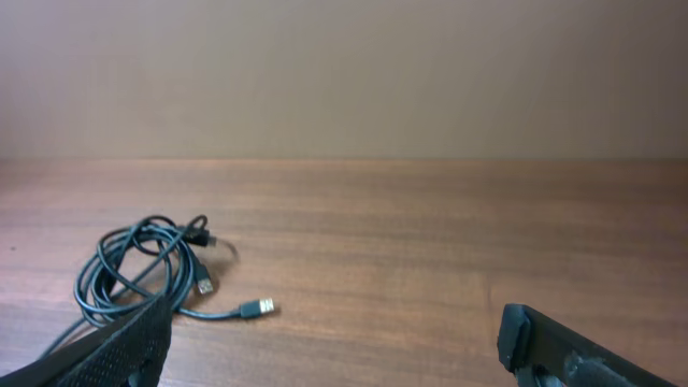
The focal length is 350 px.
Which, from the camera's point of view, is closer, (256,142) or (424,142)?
(424,142)

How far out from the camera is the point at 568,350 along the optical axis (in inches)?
2.78

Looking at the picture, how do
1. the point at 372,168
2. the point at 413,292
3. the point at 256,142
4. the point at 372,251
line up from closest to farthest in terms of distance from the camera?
the point at 413,292, the point at 372,251, the point at 372,168, the point at 256,142

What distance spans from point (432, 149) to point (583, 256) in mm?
297

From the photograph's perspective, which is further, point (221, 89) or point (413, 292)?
point (221, 89)

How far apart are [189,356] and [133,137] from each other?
0.559 metres

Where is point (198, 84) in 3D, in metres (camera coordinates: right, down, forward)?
(-0.257, -0.196, 0.627)

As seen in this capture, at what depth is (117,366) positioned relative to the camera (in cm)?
7.3

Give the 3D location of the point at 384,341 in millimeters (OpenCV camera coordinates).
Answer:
(38, 129, 301)

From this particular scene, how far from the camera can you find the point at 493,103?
0.559m

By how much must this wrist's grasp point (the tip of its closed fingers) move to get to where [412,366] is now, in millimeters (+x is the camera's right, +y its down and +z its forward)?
(58, 105, 184)

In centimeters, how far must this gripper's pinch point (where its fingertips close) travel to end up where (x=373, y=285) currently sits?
27.4

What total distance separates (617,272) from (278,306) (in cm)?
34.4

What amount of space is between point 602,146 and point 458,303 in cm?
43.0

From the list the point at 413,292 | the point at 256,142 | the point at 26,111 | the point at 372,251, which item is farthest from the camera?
the point at 26,111

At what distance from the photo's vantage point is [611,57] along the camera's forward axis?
50.0 centimetres

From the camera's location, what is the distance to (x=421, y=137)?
606mm

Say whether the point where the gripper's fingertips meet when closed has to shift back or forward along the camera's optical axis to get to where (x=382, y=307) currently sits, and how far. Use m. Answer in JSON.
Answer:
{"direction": "forward", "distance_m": 0.239}

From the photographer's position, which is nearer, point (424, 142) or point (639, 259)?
point (639, 259)

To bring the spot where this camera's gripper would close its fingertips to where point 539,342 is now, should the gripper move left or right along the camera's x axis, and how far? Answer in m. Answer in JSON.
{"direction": "right", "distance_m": 0.046}

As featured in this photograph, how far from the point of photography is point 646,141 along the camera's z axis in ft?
1.793

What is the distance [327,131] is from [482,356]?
0.448 metres

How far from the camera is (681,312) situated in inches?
11.97

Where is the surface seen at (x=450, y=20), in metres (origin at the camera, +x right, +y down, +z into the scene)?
(0.164, -0.254, 0.513)

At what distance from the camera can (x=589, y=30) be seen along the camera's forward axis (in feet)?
1.605

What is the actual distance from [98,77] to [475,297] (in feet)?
2.436

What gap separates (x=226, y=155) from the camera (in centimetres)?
69.0
